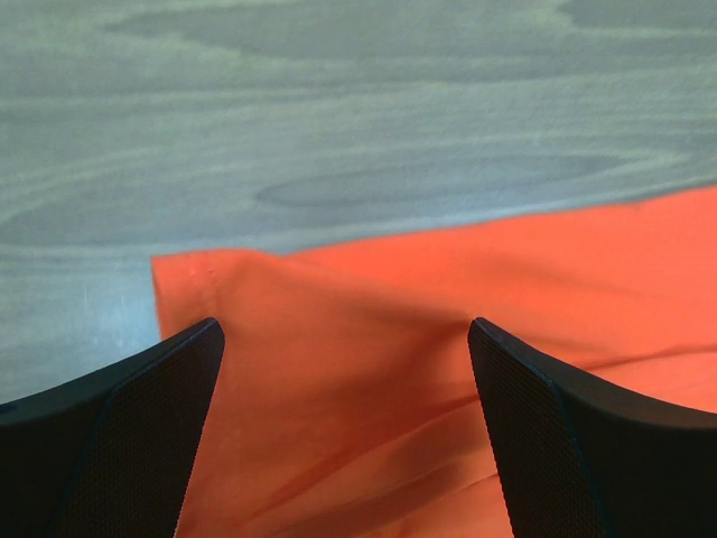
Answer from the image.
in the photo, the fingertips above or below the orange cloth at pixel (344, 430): above
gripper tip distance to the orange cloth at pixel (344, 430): 4.1 cm
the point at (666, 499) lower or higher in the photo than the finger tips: lower
